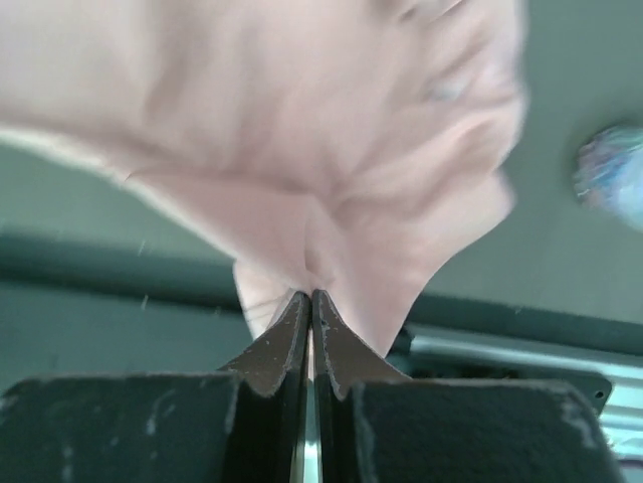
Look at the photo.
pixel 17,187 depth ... 0.255 metres
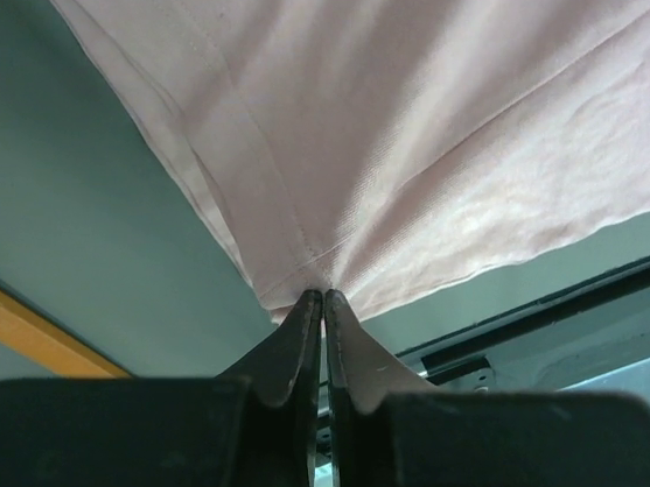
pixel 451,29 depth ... 0.178 metres
